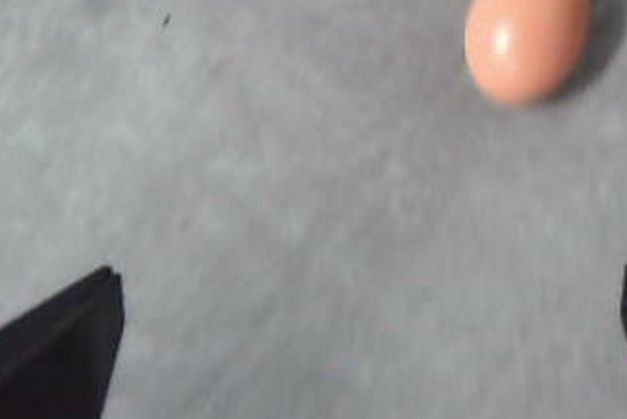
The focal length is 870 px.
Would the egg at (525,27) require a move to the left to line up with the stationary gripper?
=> Yes.
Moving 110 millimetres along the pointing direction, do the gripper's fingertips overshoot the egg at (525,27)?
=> No.
